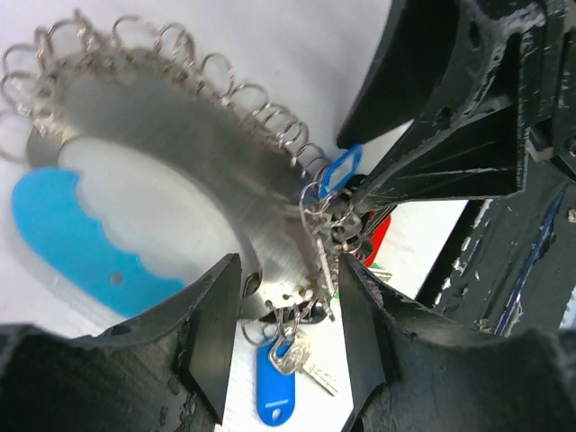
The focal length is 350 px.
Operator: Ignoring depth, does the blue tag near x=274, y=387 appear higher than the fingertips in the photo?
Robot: no
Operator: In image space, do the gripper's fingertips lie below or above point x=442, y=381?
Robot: above
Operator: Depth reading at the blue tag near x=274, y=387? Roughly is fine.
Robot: 19 cm
